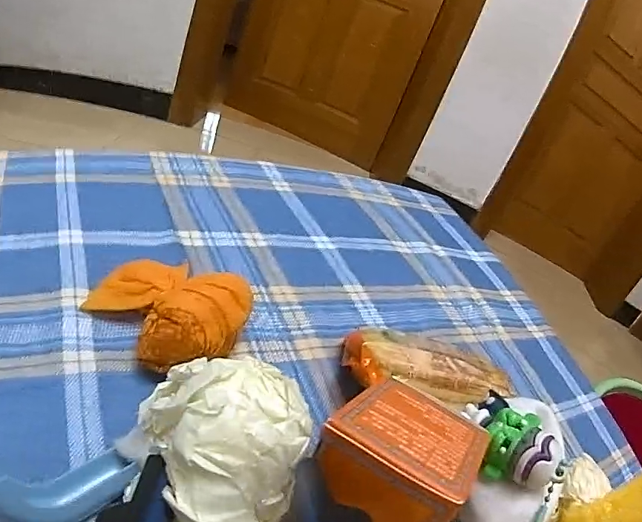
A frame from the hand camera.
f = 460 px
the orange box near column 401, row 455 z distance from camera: 11.1cm
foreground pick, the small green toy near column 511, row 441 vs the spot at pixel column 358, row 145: the small green toy near column 511, row 441
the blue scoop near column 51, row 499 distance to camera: 10.2cm
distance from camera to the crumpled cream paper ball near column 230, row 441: 9.7cm
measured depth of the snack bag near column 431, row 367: 19.3cm
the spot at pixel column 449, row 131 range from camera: 171.5cm
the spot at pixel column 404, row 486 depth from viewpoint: 10.4cm
